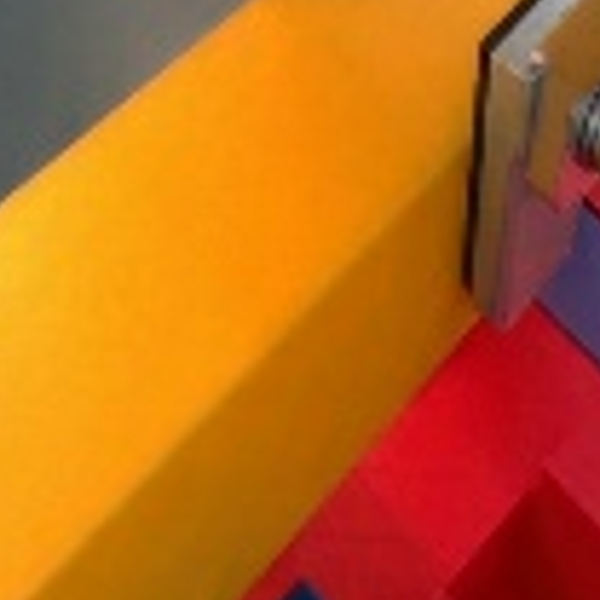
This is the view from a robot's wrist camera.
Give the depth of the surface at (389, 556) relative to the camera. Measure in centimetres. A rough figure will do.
20 centimetres
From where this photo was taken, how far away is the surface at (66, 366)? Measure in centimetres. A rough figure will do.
10 centimetres
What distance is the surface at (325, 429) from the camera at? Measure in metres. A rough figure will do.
0.12 metres
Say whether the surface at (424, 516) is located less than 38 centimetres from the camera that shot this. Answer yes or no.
yes
